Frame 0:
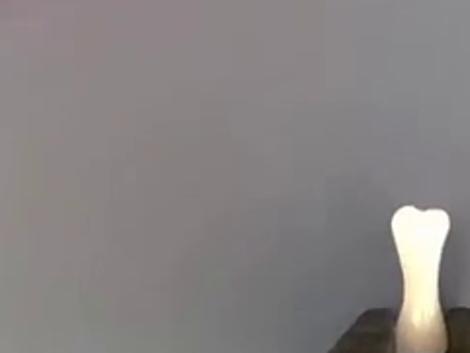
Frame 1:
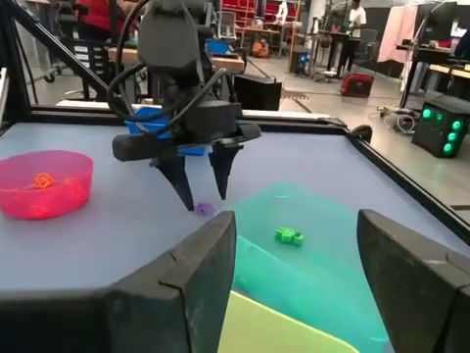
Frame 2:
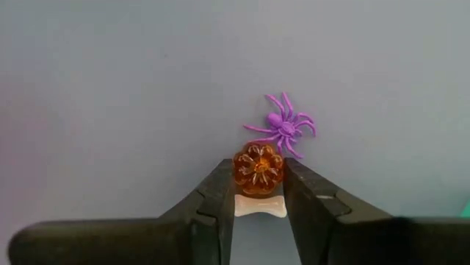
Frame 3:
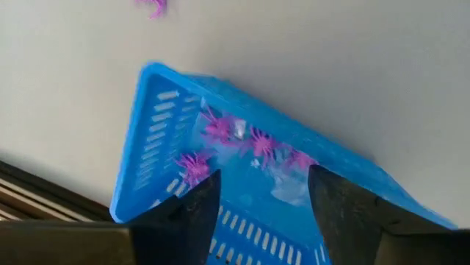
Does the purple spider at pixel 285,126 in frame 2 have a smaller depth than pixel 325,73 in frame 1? Yes.
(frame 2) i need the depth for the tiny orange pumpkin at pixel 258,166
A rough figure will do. Approx. 10 centimeters.
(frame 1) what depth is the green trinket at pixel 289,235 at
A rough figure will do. Approx. 38 centimeters.
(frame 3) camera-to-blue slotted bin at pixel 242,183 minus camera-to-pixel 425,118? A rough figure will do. Approx. 5 centimeters.
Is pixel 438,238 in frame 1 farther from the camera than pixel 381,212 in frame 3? Yes.
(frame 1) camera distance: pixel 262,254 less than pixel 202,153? Yes.
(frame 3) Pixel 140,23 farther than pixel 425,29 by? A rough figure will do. Approx. 4 centimeters.
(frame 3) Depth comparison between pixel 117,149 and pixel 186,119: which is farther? Pixel 117,149.
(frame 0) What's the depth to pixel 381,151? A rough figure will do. Approx. 11 centimeters.
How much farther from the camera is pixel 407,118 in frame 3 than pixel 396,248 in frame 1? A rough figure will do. 6 centimeters.
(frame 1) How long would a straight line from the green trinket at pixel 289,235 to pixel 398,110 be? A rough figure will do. Approx. 415 centimeters.
